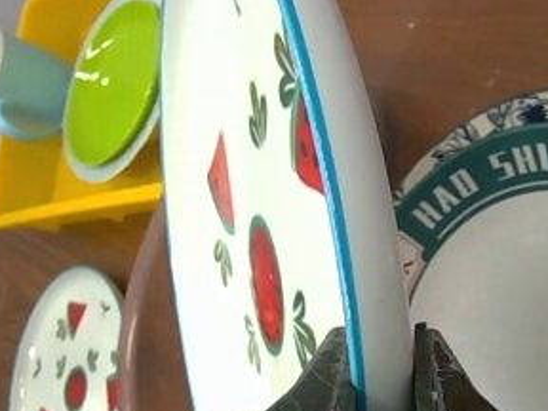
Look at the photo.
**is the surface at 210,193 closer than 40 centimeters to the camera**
Yep

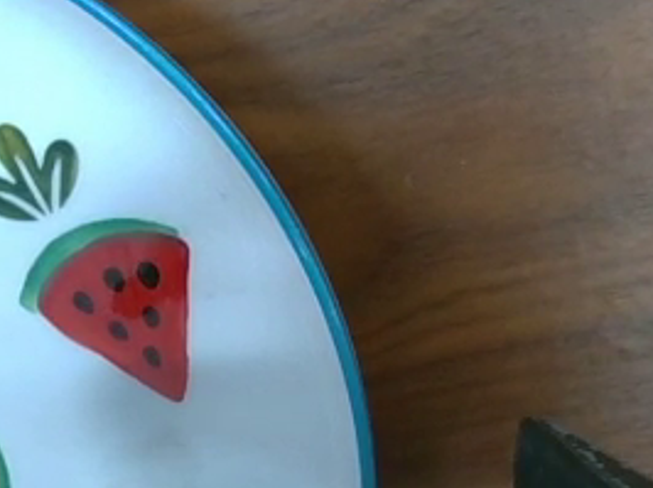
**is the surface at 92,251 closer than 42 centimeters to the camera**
Yep

